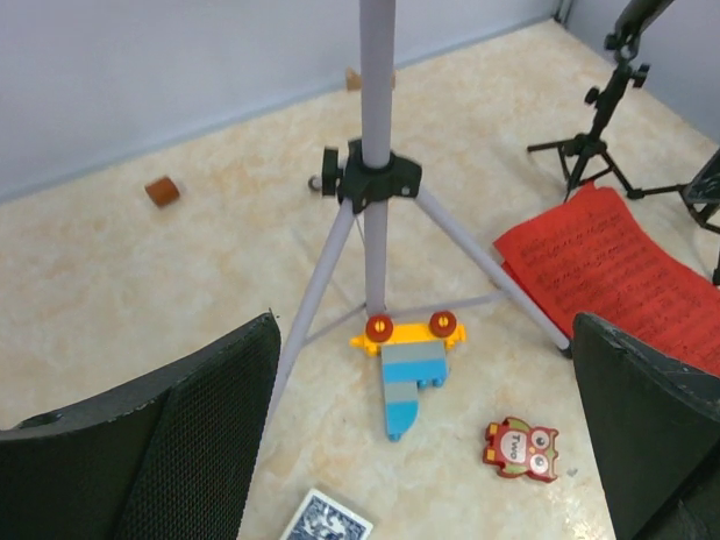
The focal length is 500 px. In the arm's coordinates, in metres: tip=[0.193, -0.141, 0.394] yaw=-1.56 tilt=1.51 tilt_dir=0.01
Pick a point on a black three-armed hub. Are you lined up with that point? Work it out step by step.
Black three-armed hub: pixel (364, 185)
Where the gripper would land, going straight down: (396, 532)
Offset right in the picture ≈ -0.034 m
Offset up in the picture ≈ 0.171 m
Picture right, in the arm's axes = (cos(yaw), sin(yaw)) = (cos(-1.56), sin(-1.56)) = (0.011, -1.000)
Picture up, in the arm's axes = (-sin(yaw), cos(yaw)) = (1.000, 0.011)
Move = offset right × picture right + offset up × picture up = -0.034 × (0.011, -1.000) + 0.171 × (1.000, 0.011) = (0.171, 0.036) m
Target = tip + move = (0.193, -0.141) + (0.171, 0.036) = (0.364, -0.105) m
Distance to move = √(0.171² + 0.036²) = 0.175 m
Lined up (within 0.02 m)? 0.175 ≥ 0.02, so no
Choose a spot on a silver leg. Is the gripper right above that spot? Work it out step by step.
Silver leg: pixel (426, 201)
Where the gripper would land, going straight down: (396, 532)
Offset right in the picture ≈ 0.010 m
Offset up in the picture ≈ 0.186 m
Picture right, in the arm's axes = (cos(yaw), sin(yaw)) = (cos(-1.56), sin(-1.56)) = (0.011, -1.000)
Picture up, in the arm's axes = (-sin(yaw), cos(yaw)) = (1.000, 0.011)
Move = offset right × picture right + offset up × picture up = 0.010 × (0.011, -1.000) + 0.186 × (1.000, 0.011) = (0.186, -0.008) m
Target = tip + move = (0.193, -0.141) + (0.186, -0.008) = (0.379, -0.149) m
Distance to move = √(0.186² + (-0.008)²) = 0.186 m
Lined up (within 0.02 m)? 0.186 ≥ 0.02, so no
